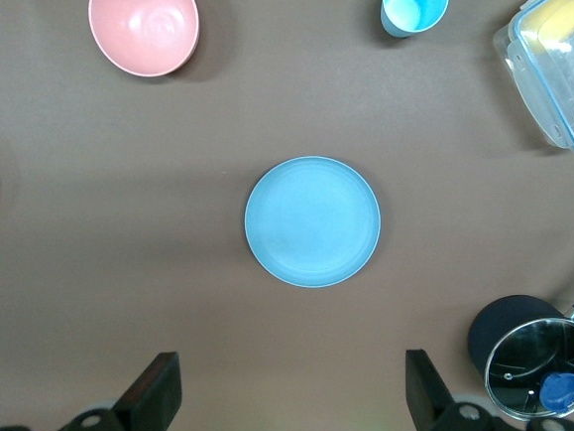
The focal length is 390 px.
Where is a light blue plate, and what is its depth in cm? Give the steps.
Position in the image: (312, 221)
Edge pixels: (244, 221), (381, 221)
Apparent size = 381 - 244 = 137 px
Real size ≈ 20.5 cm
Distance from the camera = focal length * real size / apparent size = 390 * 20.5 / 137 = 58.4 cm
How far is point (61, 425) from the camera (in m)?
0.675
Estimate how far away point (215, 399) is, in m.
0.661
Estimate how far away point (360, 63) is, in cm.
53.6
